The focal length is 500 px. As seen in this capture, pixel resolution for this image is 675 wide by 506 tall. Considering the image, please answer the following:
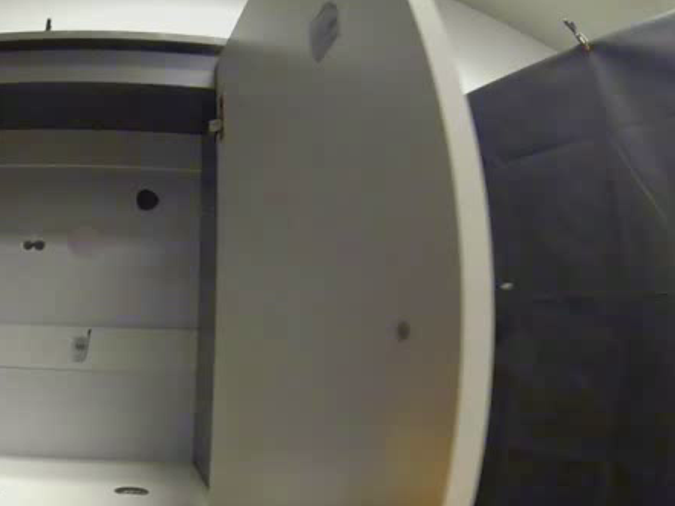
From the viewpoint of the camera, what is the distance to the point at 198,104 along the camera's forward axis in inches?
24.12

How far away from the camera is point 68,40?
48.2 centimetres

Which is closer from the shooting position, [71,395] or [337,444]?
[337,444]

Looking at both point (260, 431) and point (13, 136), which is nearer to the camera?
point (260, 431)

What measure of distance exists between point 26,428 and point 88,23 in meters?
1.066

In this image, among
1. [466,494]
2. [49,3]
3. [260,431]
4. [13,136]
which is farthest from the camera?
[49,3]

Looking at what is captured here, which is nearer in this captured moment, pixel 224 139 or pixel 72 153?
pixel 224 139

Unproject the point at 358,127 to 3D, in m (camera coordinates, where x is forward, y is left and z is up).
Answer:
(0.228, -0.013, 0.067)

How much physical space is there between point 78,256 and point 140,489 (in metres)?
0.377

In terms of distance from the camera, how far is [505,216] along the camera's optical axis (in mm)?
1110

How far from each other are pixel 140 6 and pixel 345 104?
3.825ft

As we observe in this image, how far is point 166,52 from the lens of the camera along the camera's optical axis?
543 mm

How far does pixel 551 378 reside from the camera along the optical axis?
920 mm

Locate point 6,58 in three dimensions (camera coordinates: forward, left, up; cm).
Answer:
(44.9, 36.2, 28.6)

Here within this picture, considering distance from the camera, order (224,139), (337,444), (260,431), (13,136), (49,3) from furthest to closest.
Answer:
(49,3)
(13,136)
(224,139)
(260,431)
(337,444)

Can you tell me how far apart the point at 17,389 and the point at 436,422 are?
0.610 meters

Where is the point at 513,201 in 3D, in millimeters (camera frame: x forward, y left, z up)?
(1099, -420, 144)

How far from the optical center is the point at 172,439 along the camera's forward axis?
0.615 meters

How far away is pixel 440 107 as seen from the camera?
6.69 inches

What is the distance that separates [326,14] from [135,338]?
54.6 centimetres

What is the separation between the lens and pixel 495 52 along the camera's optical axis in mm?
1741

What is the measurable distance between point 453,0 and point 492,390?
66.43 inches

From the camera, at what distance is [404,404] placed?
17.6cm
